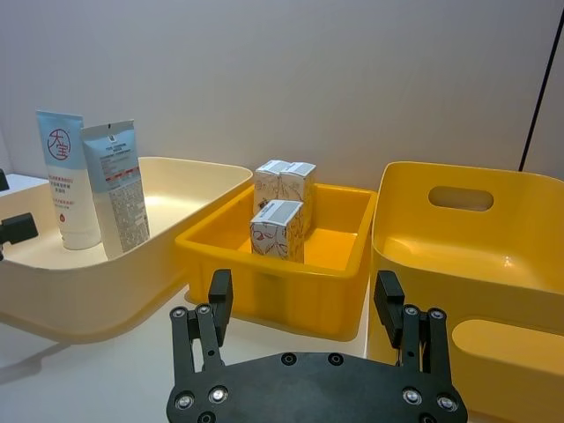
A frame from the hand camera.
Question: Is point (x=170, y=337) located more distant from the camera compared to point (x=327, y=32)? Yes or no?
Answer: No

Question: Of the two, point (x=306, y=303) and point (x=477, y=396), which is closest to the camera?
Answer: Point (x=477, y=396)

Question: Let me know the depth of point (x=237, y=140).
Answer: 56.2 centimetres

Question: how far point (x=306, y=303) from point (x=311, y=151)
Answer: 27.3 centimetres

